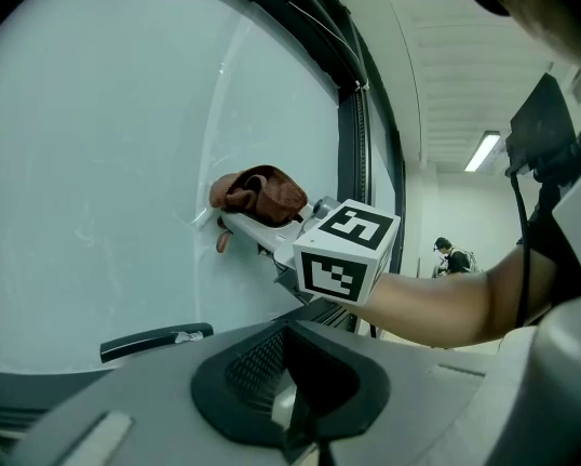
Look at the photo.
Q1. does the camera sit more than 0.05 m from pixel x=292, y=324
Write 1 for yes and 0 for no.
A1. 1

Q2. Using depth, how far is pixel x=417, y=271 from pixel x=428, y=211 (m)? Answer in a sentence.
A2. As the crow flies, pixel x=417, y=271 to pixel x=428, y=211 is 1.063 m.

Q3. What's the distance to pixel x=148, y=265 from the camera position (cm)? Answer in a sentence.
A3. From the viewpoint of this photo, pixel x=148, y=265 is 14.9 cm away.

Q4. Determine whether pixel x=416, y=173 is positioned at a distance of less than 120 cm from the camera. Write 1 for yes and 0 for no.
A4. 0

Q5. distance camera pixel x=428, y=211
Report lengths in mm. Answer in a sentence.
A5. The range from the camera to pixel x=428, y=211 is 2358 mm.

